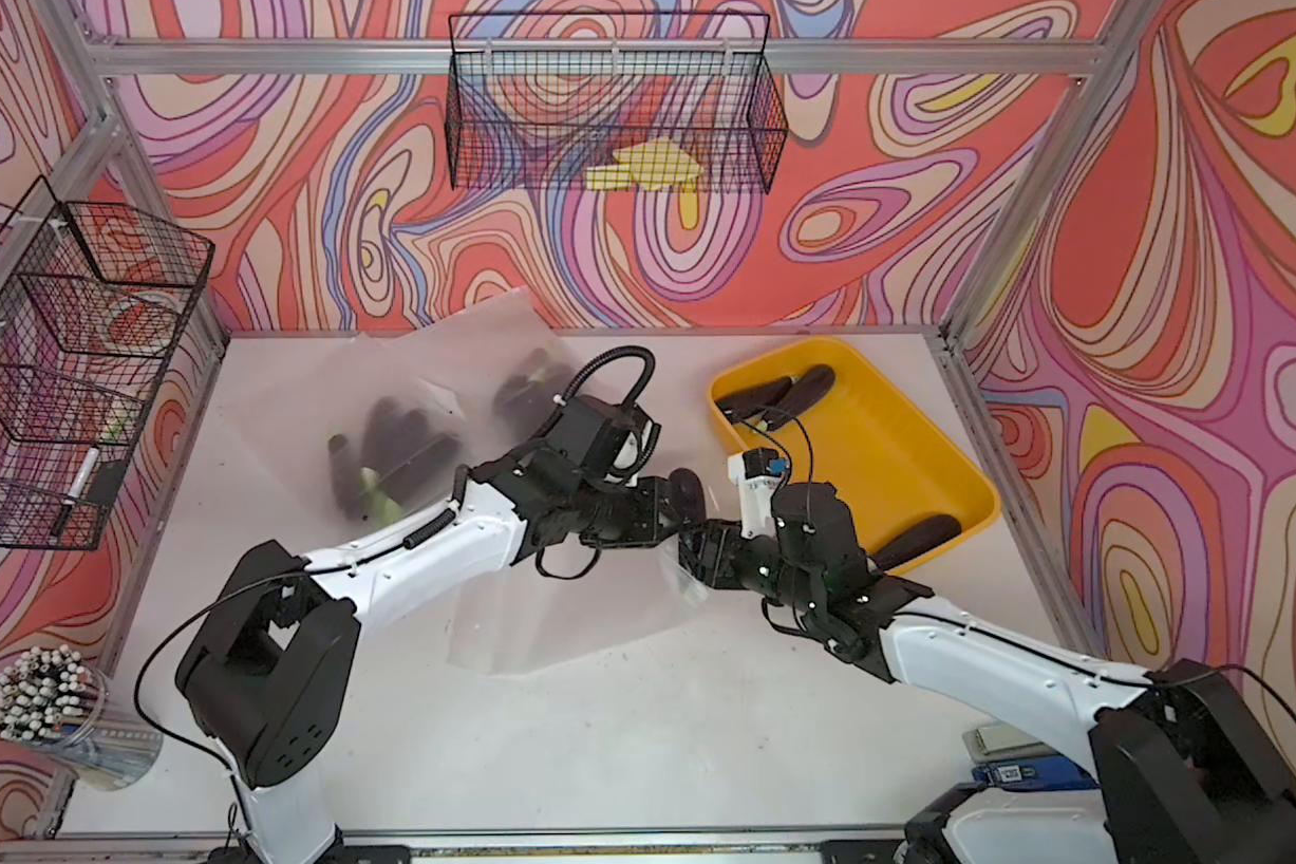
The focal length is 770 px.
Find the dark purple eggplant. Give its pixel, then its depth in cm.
(344, 483), 101.9 cm
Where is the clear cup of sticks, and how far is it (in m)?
(54, 700), 0.693 m
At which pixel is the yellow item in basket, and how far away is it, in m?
(650, 165), 0.927 m
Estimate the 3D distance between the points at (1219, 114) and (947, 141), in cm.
29.8
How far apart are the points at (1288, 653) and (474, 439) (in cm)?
86.8
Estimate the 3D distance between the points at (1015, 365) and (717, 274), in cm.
44.6
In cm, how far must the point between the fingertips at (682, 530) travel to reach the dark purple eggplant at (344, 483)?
45.3
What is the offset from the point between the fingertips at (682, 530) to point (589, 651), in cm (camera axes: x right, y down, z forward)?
-9.8, 15.0, 6.2
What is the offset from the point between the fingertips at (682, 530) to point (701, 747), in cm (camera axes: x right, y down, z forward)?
2.1, 23.5, 0.1
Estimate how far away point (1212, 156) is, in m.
0.781
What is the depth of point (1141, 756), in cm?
42.9
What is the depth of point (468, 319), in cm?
121.4
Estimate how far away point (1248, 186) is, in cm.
73.6
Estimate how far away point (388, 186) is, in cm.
106.9
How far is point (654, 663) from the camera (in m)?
0.895
